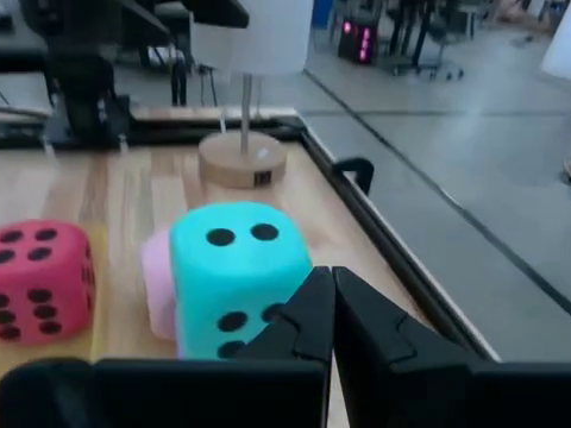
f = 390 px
Is it wrong to say that the cyan die at column 242, row 265 sits right of the pink die at column 155, row 253 from the camera's point of view? -> no
To approach the pink die at column 155, row 253 from the side facing the cyan die at column 242, row 265, do I come in from the left or right, in the camera view? -> right
